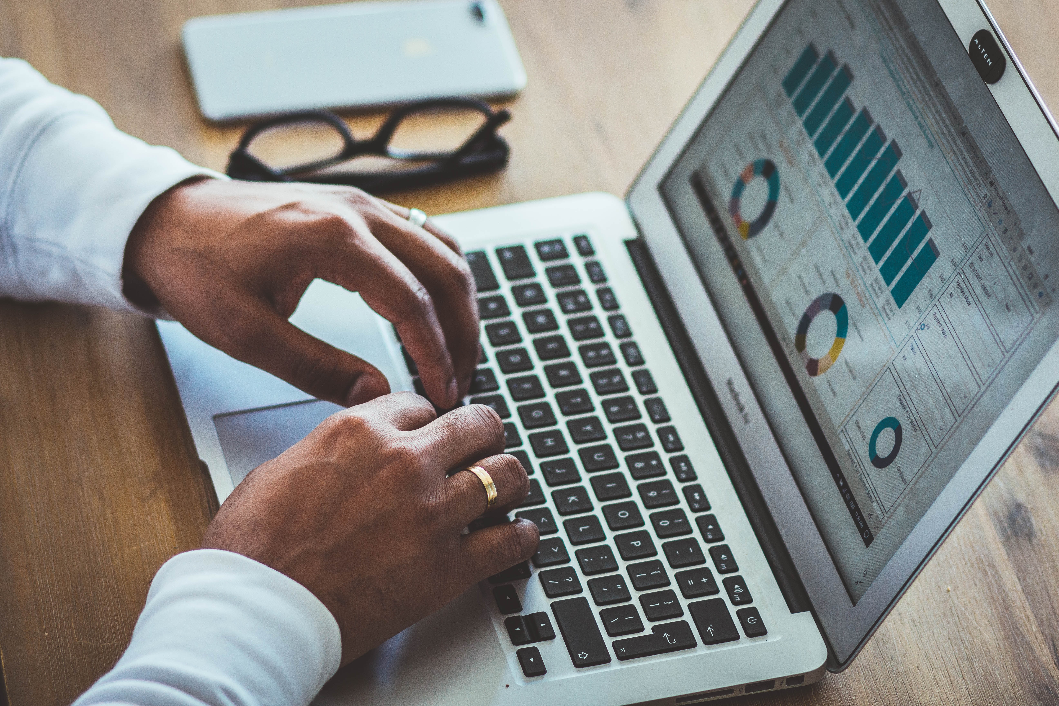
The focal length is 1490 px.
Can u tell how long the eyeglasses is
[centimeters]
15.8
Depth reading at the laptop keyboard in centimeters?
71.2
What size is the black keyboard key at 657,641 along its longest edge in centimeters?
3.5
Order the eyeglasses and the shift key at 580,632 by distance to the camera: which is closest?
shift key
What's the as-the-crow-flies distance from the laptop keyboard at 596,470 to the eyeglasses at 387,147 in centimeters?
24.9
